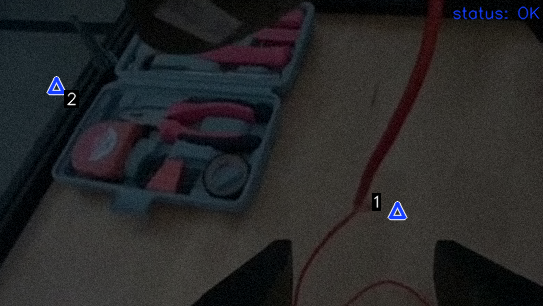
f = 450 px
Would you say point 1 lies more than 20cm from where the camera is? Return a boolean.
True
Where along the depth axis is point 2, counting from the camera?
188.2cm, roughly.
